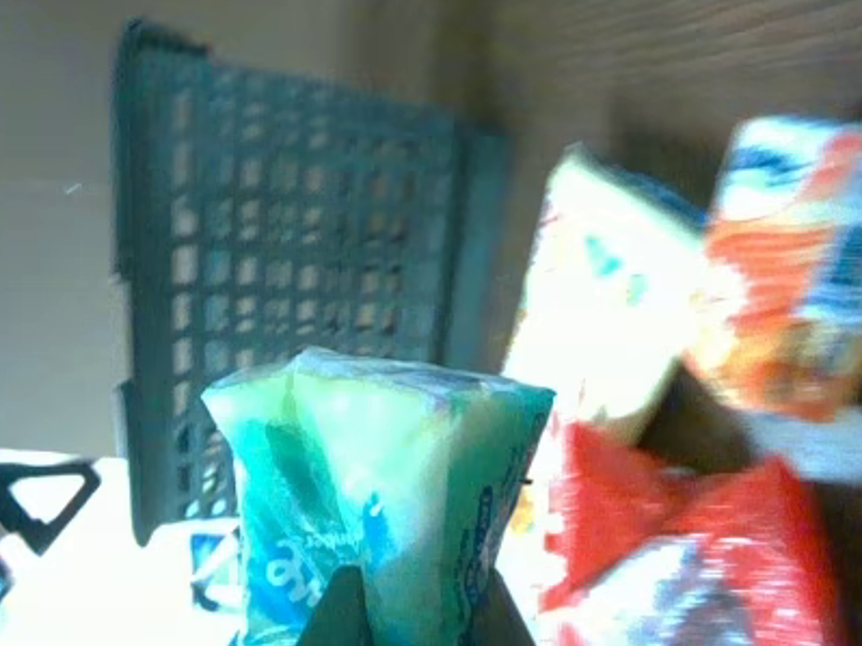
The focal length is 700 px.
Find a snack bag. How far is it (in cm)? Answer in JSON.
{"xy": [834, 189], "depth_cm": 16.0}
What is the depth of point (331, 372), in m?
0.09
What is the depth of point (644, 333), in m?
0.26
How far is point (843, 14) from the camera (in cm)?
20.0
